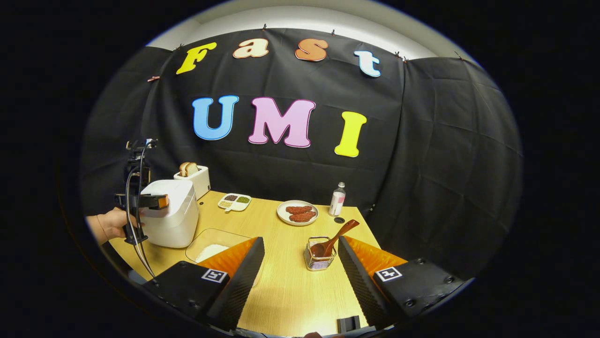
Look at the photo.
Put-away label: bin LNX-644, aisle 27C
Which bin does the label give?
The label gives bin LNX-644.
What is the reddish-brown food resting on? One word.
Plate
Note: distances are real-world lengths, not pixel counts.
How far apart, point to point, are the point at x=297, y=261 and the point at x=288, y=140?
About 66.3cm.
what is distance between the point at x=243, y=148 and the point at x=386, y=184
It's about 96.2cm.
Please give distance of the small bottle @ x=337, y=199 from the wooden table @ x=281, y=281.
They're about 45.9cm apart.
Please tell me the depth of the point at x=280, y=181 as seen from the camera.
Close to 87.9cm.
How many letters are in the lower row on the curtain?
Three letters
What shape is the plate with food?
The plate is round.
